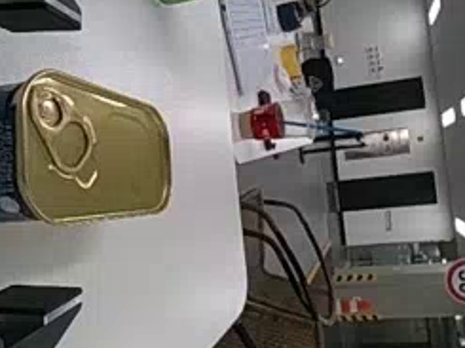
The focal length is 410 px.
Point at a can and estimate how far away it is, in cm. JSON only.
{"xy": [50, 145], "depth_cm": 14.5}
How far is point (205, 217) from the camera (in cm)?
40.3
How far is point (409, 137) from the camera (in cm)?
853.5
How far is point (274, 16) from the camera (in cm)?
140.4
